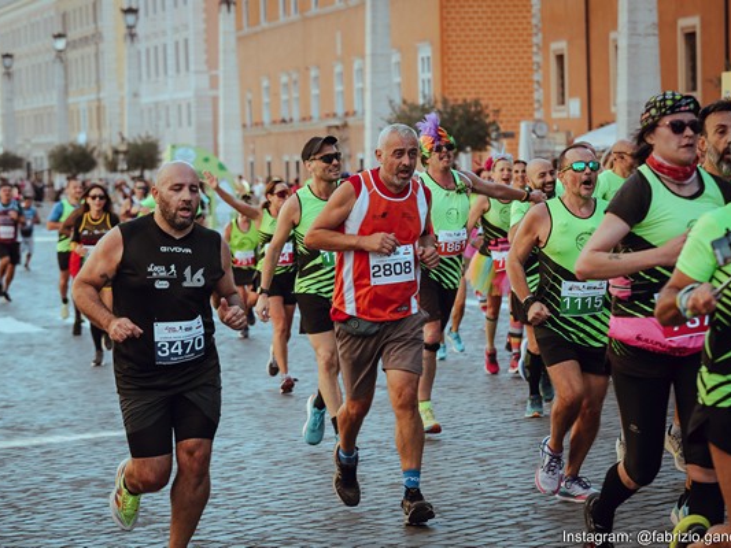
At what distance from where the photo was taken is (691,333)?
7461 mm

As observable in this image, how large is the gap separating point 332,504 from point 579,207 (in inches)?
81.0

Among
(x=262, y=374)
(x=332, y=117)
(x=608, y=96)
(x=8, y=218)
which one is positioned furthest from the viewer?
(x=332, y=117)

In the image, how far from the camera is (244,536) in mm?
9042

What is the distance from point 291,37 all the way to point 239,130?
58.3ft

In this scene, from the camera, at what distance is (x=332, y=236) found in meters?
9.52

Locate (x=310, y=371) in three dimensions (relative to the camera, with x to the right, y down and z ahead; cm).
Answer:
(-50, 89, 1701)

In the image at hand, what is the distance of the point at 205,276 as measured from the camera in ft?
26.9

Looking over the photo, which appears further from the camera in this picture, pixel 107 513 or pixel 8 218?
pixel 8 218

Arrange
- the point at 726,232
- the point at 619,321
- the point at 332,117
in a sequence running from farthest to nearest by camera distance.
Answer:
1. the point at 332,117
2. the point at 619,321
3. the point at 726,232

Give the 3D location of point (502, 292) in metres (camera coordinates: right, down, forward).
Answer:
(1.23, 0.17, 16.76)

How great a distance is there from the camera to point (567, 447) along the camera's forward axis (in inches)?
455

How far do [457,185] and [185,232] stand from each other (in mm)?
4891

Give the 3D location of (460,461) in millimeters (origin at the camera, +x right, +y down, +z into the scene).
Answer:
(566, 1119, 11193)

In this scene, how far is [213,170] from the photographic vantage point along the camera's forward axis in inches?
1734

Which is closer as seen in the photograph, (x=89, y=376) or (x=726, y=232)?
(x=726, y=232)

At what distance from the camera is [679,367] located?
24.7 ft

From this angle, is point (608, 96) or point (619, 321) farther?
point (608, 96)

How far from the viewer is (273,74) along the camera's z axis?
7591cm

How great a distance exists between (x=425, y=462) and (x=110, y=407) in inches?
165

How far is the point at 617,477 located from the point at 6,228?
22.3 metres

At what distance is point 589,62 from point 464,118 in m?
3.40

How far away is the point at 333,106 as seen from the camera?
6624cm
